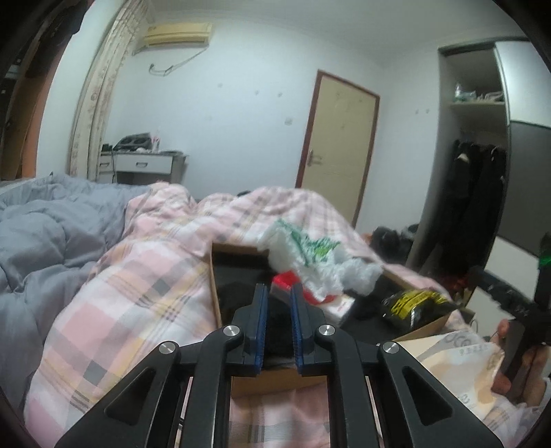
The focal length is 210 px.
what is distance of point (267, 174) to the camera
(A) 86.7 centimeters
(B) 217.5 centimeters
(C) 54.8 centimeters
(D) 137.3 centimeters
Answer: B
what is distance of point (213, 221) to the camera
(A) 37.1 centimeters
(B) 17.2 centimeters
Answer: A
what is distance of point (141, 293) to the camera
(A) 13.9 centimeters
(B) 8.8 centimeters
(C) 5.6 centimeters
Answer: A
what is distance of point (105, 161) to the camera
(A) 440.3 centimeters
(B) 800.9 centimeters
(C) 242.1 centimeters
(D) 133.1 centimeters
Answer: D
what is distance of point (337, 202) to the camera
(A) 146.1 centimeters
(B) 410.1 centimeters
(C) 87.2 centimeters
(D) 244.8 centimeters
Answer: D
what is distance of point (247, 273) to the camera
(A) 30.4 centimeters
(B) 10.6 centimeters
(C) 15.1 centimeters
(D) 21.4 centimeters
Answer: A
